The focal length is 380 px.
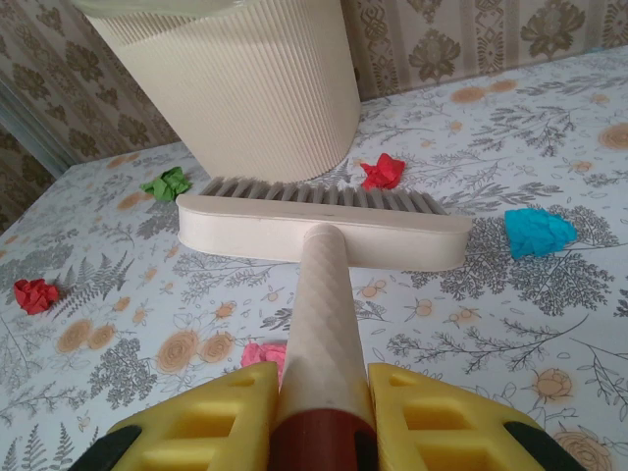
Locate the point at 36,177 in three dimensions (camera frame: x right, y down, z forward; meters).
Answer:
(-0.587, -0.122, 0.794)

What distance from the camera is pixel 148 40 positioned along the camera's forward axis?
347 millimetres

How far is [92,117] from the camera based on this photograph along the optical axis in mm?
738

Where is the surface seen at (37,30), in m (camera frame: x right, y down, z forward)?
(-0.463, -0.339, 0.629)

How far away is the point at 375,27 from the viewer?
0.516m

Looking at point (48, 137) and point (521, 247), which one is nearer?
point (521, 247)

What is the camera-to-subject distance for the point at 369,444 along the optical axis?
7.1cm

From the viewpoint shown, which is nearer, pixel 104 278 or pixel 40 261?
pixel 104 278

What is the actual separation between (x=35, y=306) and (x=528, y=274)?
517mm

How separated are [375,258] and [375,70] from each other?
449mm

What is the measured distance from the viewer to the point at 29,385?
376 millimetres

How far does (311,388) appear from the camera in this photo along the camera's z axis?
8.1 cm

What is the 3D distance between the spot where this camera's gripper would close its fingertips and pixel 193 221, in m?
0.120

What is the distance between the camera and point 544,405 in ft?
0.721

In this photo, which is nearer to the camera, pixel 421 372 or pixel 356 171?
pixel 421 372

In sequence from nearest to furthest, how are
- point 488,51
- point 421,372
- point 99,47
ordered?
point 421,372, point 488,51, point 99,47

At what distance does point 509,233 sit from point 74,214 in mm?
635

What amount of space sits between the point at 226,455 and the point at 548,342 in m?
0.247

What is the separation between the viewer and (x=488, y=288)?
0.282 m

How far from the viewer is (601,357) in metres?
0.226

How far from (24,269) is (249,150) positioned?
0.391 meters

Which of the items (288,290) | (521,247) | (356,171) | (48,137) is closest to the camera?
(521,247)

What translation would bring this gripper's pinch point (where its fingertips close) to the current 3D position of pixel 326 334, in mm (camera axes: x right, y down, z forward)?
(1, -10, 6)

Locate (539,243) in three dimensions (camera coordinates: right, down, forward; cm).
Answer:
(16.3, 0.6, 27.9)

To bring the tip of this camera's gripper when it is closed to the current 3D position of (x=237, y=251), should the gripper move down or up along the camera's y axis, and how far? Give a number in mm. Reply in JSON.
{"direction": "up", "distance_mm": 27}

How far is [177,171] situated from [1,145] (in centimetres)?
46.5

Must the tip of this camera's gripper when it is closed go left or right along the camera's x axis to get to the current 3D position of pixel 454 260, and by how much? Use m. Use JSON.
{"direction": "right", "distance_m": 0.069}
